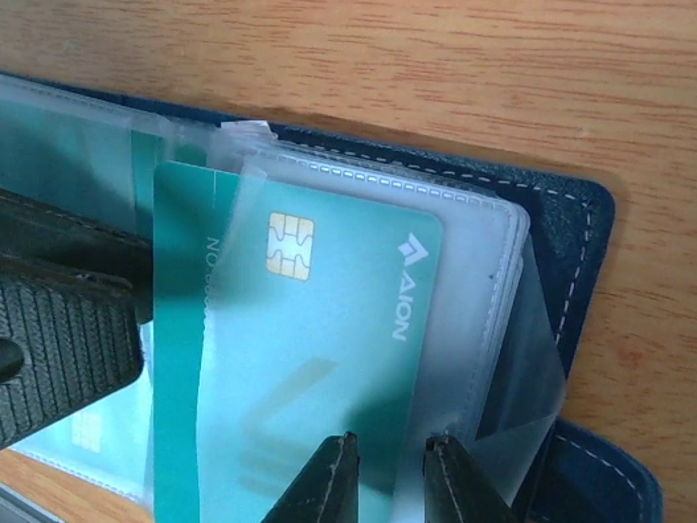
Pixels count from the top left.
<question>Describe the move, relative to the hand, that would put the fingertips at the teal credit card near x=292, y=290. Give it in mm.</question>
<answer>Left: 18 mm / up: 30 mm / forward: 11 mm</answer>
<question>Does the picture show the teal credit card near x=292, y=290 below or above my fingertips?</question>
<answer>Above</answer>
